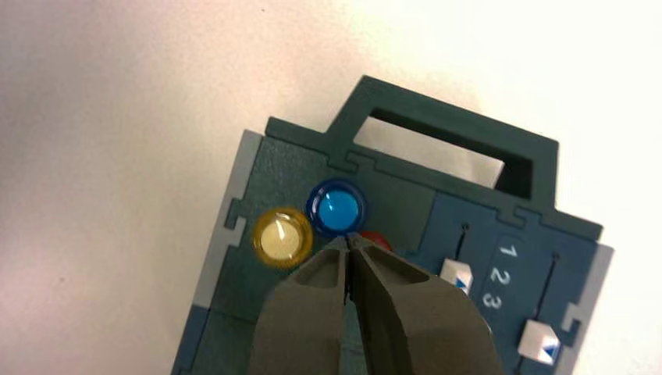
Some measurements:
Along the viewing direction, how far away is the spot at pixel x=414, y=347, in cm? approximately 6.9 centimetres
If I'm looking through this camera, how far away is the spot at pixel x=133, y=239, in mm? approximately 260 millimetres
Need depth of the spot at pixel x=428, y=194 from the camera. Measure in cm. approximately 18.0 centimetres
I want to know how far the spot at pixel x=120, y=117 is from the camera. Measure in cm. approximately 25.5 centimetres
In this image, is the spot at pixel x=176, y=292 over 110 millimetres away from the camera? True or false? true
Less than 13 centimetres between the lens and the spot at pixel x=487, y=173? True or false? false
